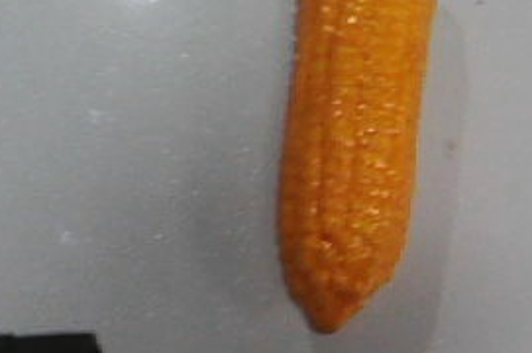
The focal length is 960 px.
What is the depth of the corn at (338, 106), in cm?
27.3
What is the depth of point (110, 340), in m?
0.29
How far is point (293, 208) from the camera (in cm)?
26.7
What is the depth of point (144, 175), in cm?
30.9
